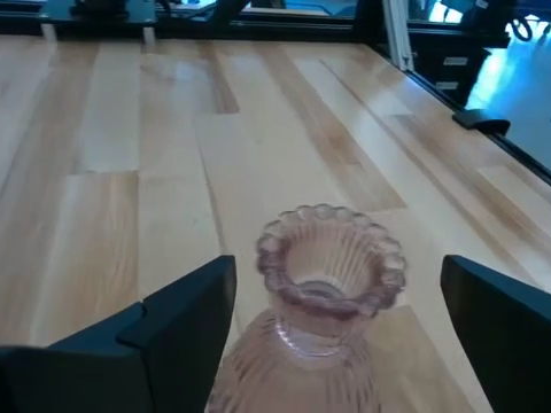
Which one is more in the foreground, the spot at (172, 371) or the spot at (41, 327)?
spot at (172, 371)
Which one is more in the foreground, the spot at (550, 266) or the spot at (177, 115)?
spot at (550, 266)
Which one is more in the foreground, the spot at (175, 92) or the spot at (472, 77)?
spot at (175, 92)
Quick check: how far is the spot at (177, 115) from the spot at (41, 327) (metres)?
0.217
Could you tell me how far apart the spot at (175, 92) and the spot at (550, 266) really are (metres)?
0.353
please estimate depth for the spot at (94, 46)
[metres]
0.462
